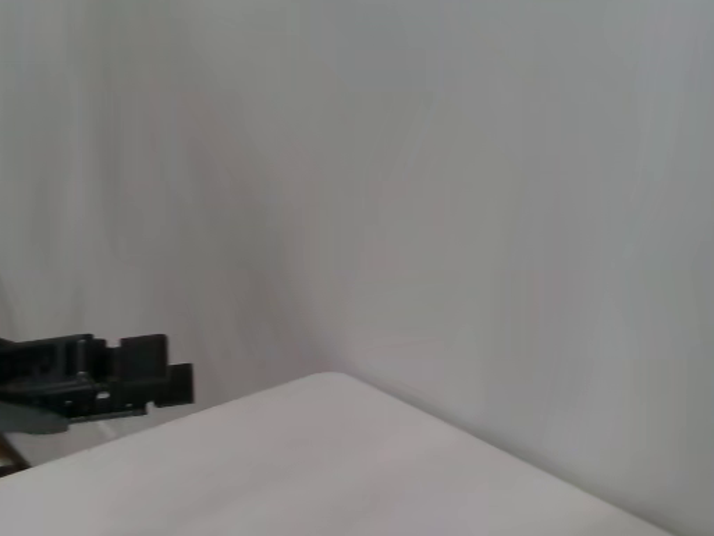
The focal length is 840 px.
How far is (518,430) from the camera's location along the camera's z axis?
0.62 m

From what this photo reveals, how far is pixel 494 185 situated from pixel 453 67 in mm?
89

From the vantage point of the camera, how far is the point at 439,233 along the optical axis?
2.098 feet

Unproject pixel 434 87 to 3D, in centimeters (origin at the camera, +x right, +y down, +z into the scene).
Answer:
(5.7, -13.2, 61.1)

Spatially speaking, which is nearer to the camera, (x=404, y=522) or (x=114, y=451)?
(x=404, y=522)

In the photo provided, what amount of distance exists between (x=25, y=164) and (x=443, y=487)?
917 millimetres

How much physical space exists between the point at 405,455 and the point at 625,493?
0.16 meters

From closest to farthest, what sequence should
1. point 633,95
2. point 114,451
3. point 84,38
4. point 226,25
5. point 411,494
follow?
point 633,95
point 411,494
point 114,451
point 226,25
point 84,38

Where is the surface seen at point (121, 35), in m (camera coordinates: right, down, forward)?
(-0.266, -0.263, 0.955)

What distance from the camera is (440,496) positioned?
0.57m

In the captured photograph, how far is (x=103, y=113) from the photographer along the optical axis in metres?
1.03

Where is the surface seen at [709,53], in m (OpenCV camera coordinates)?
(0.188, -0.115, 0.451)

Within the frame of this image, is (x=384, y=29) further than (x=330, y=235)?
No

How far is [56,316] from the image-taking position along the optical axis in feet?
4.26

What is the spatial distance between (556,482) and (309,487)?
169mm

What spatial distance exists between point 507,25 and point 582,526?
0.32 m

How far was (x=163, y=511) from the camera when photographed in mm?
574

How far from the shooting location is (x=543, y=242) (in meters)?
0.56

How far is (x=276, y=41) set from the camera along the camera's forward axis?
0.74m

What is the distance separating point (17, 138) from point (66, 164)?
16.2 cm

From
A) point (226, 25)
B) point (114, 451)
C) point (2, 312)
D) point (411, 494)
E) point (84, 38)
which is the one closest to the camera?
point (411, 494)

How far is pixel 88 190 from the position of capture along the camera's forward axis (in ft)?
3.65

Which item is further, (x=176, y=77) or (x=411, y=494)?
(x=176, y=77)
